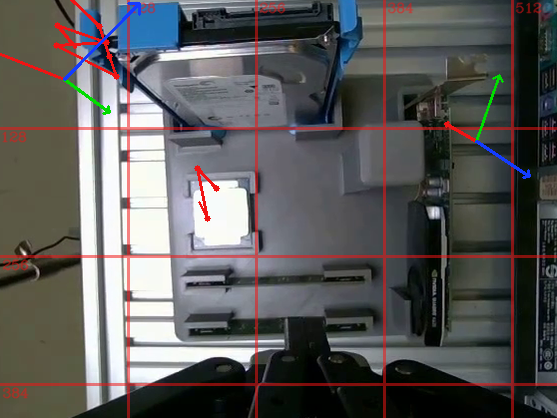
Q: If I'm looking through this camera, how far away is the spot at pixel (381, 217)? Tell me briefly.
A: Approximately 31.2 cm.
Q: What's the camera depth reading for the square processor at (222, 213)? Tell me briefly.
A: Around 30.5 cm.
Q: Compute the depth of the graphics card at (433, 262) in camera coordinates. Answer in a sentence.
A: That's 24.1 cm.
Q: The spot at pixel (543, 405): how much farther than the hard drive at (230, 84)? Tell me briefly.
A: Approximately 8.9 cm.
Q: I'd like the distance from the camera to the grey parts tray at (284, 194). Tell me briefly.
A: Close to 31.5 cm.
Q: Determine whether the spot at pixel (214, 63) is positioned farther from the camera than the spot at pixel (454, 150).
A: no
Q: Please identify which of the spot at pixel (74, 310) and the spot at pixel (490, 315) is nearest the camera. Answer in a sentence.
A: The spot at pixel (490, 315) is closer.
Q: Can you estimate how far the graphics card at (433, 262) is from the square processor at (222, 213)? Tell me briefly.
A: Looks like 15.6 cm.
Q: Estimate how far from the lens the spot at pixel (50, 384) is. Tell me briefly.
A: 119.6 cm or so.
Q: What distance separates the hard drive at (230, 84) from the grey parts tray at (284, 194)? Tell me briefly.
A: Somewhere around 12.5 cm.
